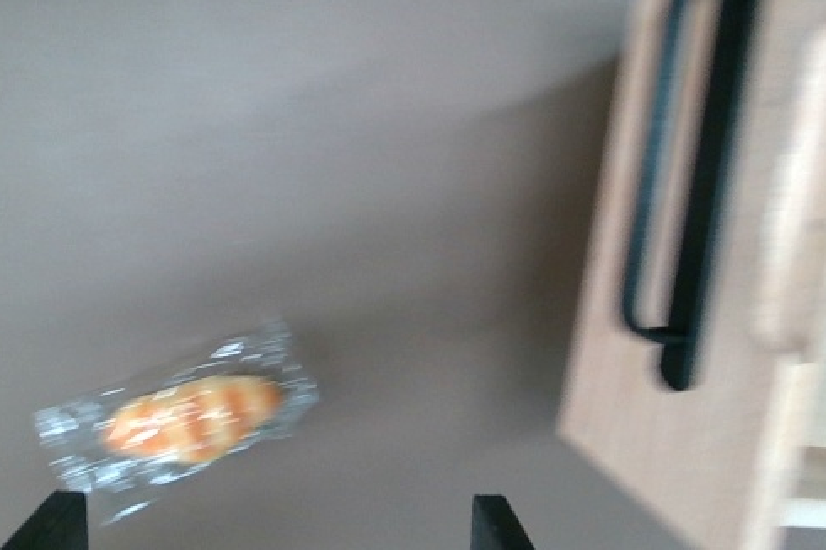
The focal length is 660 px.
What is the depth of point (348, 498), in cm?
54.4
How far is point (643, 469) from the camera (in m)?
0.345
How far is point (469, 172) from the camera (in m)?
0.528
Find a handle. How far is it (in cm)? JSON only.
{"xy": [698, 150], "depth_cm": 31.4}
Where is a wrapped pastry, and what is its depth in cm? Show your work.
Pixel: (184, 417)
Endpoints: (58, 476), (296, 356)
Size in pixels = √((296 − 58)² + (476 − 356)²) = 267 px
Physical size ≈ 20.7 cm
Depth = focal length × physical size / size in pixels = 660 × 20.7 / 267 = 51.2 cm
